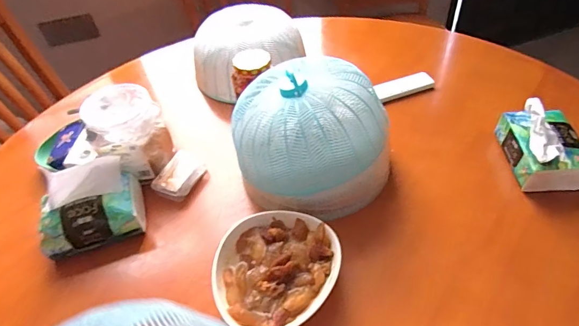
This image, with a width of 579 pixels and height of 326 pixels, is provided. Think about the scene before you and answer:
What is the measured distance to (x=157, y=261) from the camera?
0.587 m

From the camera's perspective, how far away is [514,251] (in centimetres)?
53.6

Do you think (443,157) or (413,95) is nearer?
(443,157)

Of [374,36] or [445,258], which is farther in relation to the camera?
[374,36]

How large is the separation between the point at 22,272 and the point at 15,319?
7.1 centimetres

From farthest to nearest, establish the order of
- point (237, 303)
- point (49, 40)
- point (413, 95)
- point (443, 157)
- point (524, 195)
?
point (49, 40), point (413, 95), point (443, 157), point (524, 195), point (237, 303)

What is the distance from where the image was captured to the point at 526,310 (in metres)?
0.474

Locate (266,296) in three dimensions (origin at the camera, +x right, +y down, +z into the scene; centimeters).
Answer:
(-2.8, 16.5, 49.3)

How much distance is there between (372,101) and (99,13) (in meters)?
1.569

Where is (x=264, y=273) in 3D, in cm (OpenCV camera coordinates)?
(-3.2, 14.2, 51.2)

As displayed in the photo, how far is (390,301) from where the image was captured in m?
0.511

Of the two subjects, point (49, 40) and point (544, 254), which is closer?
point (544, 254)

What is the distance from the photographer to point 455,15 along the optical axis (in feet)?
6.022

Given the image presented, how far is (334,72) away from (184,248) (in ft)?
1.157

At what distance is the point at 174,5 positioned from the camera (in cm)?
176.5

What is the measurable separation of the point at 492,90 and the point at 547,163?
0.913 ft

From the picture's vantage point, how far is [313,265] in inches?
20.21

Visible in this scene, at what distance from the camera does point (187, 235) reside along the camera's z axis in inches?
24.44

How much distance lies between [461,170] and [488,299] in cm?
22.7

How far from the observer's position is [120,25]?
1728mm

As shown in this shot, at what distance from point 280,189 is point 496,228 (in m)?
0.316

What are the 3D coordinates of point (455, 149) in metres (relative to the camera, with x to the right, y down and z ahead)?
(0.289, -0.024, 0.680)

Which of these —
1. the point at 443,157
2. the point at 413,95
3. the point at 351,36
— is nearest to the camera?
the point at 443,157
